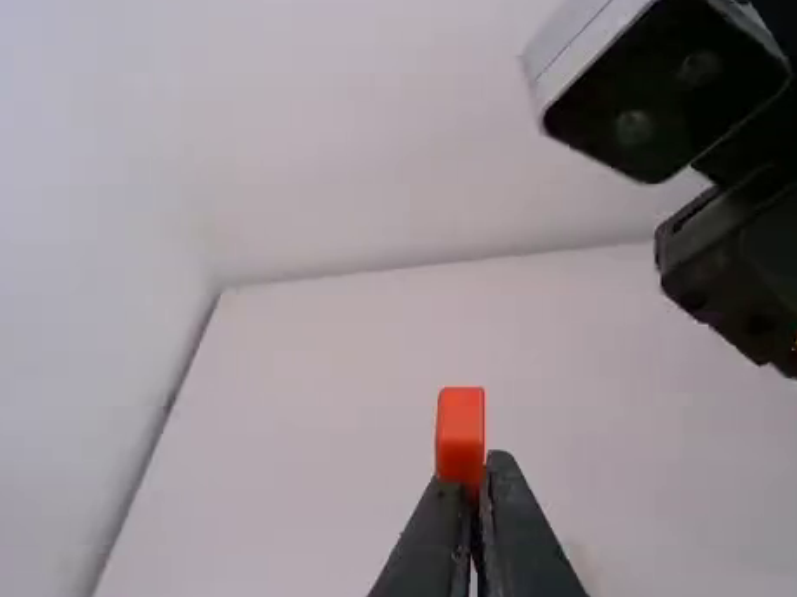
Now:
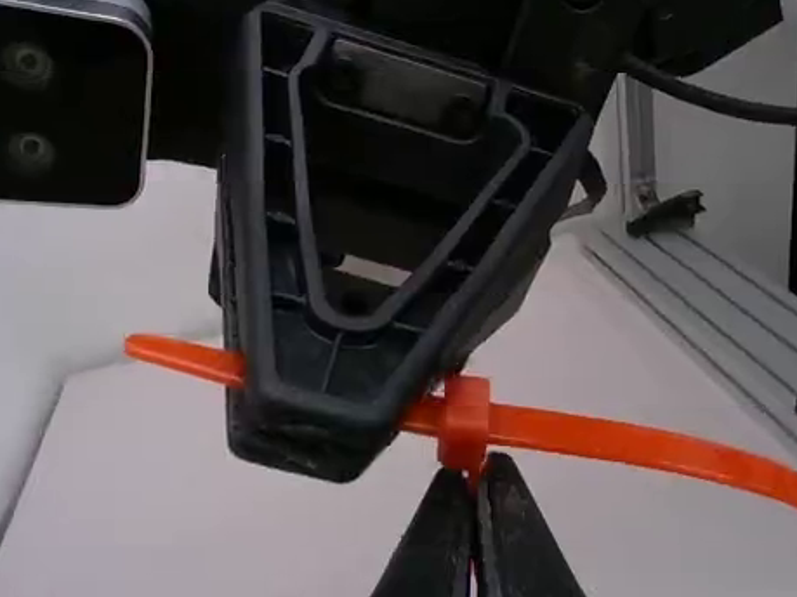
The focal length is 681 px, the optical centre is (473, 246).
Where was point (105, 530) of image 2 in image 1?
[251, 420]
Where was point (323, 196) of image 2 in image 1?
moved
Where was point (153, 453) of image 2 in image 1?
[293, 366]
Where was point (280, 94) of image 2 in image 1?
moved
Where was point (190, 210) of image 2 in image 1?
[347, 162]
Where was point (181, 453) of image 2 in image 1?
[316, 370]
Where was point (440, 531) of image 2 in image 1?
on the gripper
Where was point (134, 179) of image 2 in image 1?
moved
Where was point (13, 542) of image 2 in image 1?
[178, 415]
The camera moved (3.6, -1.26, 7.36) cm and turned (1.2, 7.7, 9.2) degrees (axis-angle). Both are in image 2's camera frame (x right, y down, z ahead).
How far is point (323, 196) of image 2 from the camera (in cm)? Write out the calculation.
In image 1: it moved, so can't triangulate
Depth: about 12.8 cm
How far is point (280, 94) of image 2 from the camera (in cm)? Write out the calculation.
In image 1: it moved, so can't triangulate
Depth: about 10.9 cm
